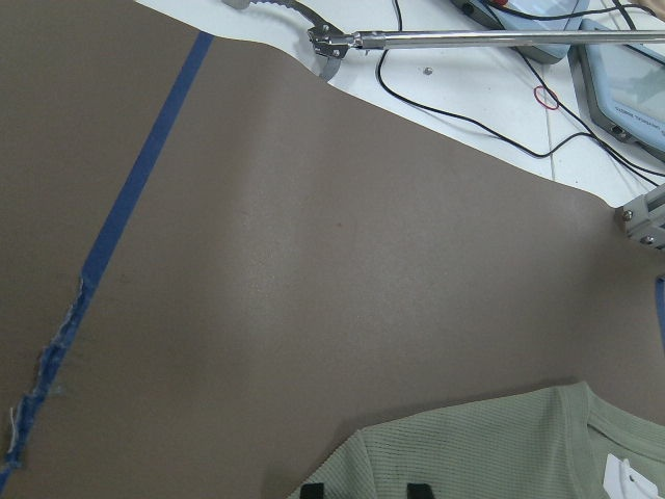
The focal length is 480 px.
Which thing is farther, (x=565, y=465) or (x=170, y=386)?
(x=565, y=465)

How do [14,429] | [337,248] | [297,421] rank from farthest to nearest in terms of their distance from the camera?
[337,248]
[297,421]
[14,429]

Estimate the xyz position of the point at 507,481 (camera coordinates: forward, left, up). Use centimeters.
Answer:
(27.1, -9.8, -12.9)

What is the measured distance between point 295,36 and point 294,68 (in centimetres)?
20.5

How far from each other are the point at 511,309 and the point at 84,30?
33.0cm

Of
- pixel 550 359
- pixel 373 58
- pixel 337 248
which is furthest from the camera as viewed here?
pixel 373 58

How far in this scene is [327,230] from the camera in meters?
0.302

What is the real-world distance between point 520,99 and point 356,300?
48.7 cm

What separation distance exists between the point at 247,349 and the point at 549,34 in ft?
1.970

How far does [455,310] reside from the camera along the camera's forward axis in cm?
31.2

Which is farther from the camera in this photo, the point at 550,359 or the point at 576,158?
the point at 576,158

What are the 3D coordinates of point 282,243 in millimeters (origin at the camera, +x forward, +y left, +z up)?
(286, 30, 5)

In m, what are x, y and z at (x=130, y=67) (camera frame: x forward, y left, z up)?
(0.302, 0.127, 0.116)

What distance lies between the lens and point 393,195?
33.6 centimetres

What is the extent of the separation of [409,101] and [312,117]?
0.254m

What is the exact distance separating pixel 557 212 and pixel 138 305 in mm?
324

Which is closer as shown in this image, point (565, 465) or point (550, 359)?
point (565, 465)

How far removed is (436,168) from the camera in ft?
1.195

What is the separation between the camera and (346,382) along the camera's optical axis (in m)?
0.263

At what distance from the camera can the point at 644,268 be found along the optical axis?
40.2cm

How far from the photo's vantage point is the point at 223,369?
241mm

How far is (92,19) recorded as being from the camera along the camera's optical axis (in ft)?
1.008

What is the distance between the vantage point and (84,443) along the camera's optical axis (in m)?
0.206
